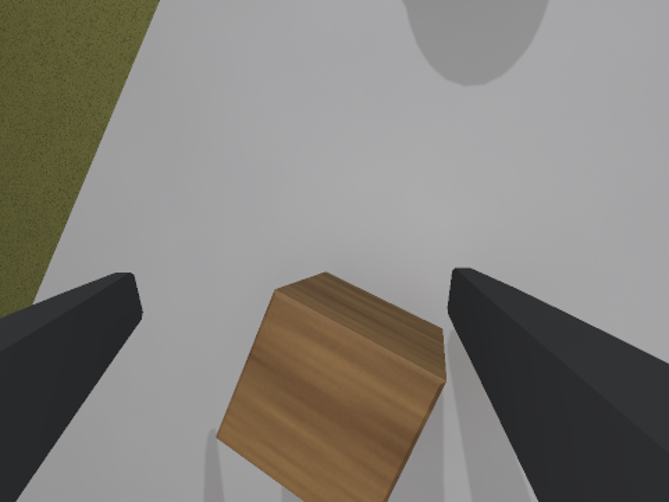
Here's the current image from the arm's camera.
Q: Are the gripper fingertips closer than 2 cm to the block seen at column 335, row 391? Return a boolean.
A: False
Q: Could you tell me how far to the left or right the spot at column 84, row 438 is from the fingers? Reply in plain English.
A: Estimate: 10.8 cm to the left.
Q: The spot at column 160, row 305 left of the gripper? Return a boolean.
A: True
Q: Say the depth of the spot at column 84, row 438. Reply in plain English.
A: Roughly 16.6 cm.
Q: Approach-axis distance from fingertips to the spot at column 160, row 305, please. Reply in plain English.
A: About 4.0 cm.
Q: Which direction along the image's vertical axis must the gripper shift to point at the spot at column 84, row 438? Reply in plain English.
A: Down.
